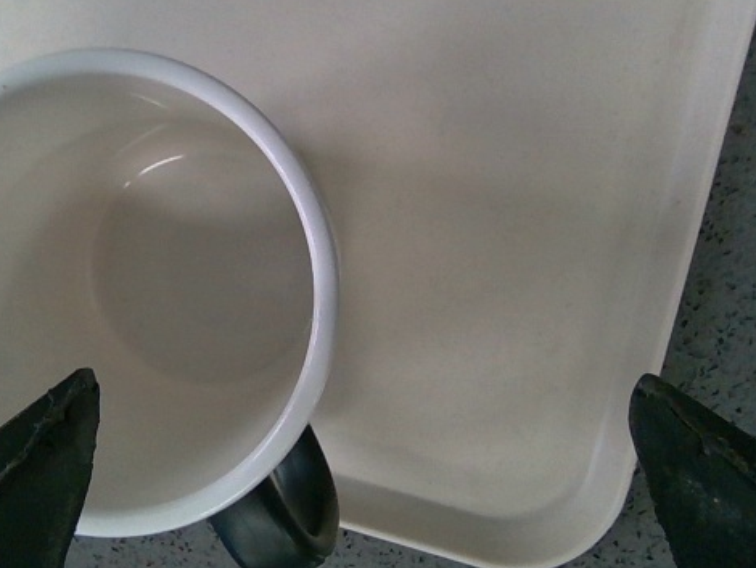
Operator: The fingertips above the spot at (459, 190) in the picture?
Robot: No.
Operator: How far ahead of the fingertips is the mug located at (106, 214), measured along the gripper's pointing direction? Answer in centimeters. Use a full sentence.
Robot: In the gripper's forward direction, the gap from the tips to the mug located at (106, 214) measures 11.2 centimeters.
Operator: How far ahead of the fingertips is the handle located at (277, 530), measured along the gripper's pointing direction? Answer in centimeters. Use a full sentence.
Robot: In the gripper's forward direction, the gap from the tips to the handle located at (277, 530) measures 1.1 centimeters.
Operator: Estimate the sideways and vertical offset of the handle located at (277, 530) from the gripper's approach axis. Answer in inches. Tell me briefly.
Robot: The gripper should go 0.6 inches left and 1.9 inches down.
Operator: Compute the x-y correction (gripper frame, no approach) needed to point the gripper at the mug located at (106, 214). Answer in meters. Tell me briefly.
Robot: Move 0.076 meters left and 0.027 meters down.
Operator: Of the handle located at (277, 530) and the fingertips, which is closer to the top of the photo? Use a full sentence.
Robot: The fingertips are closer to the top edge than the handle located at (277, 530).
